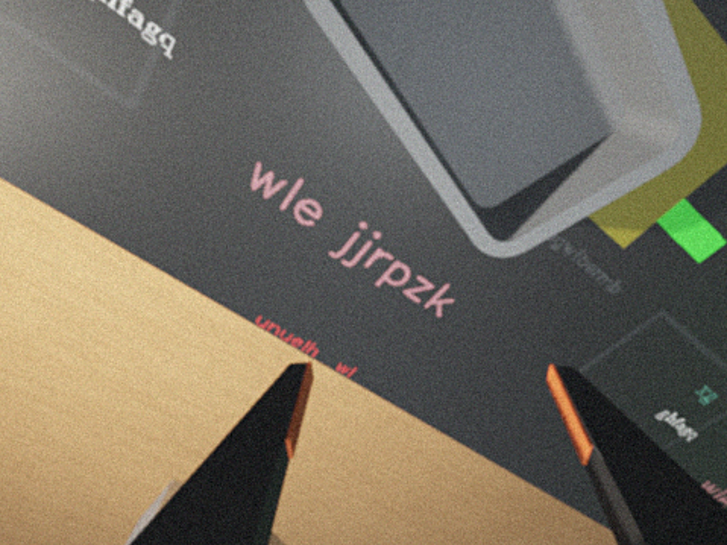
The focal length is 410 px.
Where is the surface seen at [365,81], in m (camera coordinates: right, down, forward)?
(0.001, -0.063, 0.136)

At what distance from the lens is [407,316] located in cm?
23.3

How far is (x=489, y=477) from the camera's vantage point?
1.70 metres

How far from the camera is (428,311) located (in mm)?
230

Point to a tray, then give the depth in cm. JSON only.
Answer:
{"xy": [507, 55], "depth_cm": 16.1}

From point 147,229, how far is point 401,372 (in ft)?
0.54

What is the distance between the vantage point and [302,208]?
206mm

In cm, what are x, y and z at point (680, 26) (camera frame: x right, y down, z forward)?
(12.5, -9.7, 15.3)

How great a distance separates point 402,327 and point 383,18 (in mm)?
153

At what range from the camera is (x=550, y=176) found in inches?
7.03

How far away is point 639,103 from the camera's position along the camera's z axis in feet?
0.50

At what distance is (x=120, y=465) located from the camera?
1.83 meters

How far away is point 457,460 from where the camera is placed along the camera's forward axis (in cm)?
165.8
